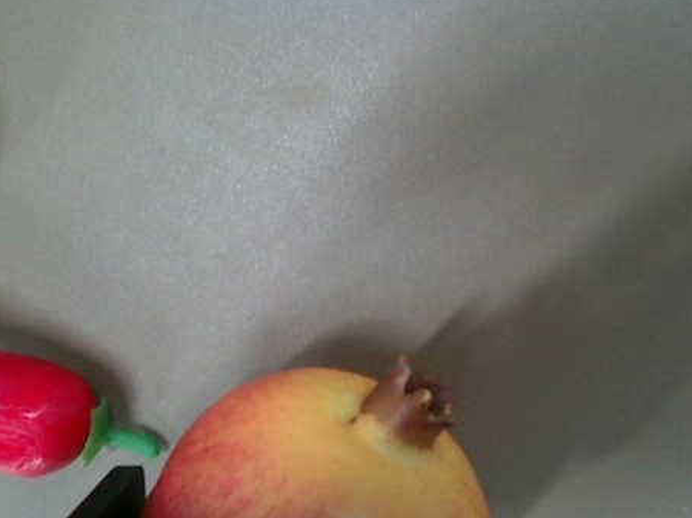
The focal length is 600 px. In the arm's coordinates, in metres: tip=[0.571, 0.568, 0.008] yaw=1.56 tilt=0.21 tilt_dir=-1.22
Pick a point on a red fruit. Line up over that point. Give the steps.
Red fruit: pixel (311, 508)
Where the gripper would land: (340, 458)
Error right in the image ≈ 0.009 m (as if seen from straight overhead; perspective puts the point's pixel left of the landing spot)
Error up in the image ≈ 0.022 m (as if seen from straight overhead; perspective puts the point's pixel below the landing spot)
Image right, in the arm's axes = (cos(yaw), sin(yaw)) = (cos(1.56), sin(1.56)) = (0.011, 1.000)
Image up, in the arm's axes = (-sin(yaw), cos(yaw)) = (-1.000, 0.011)
Move = error right × image right + error up × image up = 0.009 × (0.011, 1.000) + 0.022 × (-1.000, 0.011) = (-0.022, 0.009) m
New position = tip + move = (0.571, 0.568) + (-0.022, 0.009) = (0.549, 0.577) m
Distance to move = √((-0.022)² + 0.009²) = 0.024 m
Lined up before the move (within 0.02 m)? 0.024 ≥ 0.02, so no
